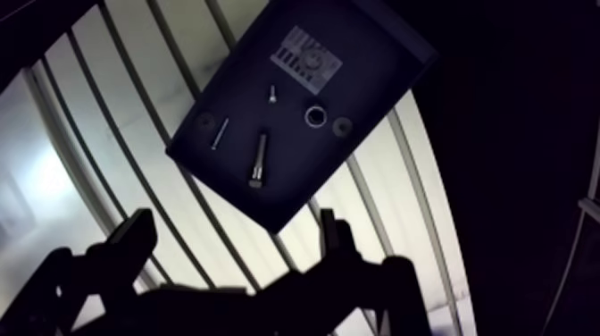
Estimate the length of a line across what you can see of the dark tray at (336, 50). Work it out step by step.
Real span ≈ 12.7 cm
Opposite edges: (237, 46), (355, 147)
Apparent span = sqrt((355 - 237)^2 + (147 - 46)^2) = 155 px
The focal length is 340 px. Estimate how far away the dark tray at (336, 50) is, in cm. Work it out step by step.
Depth = focal length * real span / apparent span = 340 * 12.7 / 155 = 27.9 cm
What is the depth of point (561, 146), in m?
1.191
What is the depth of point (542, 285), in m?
1.489
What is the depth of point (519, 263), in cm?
143.2
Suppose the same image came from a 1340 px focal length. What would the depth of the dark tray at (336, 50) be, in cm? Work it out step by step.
Depth = focal length * real span / apparent span = 1340 * 12.7 / 155 = 109.8 cm
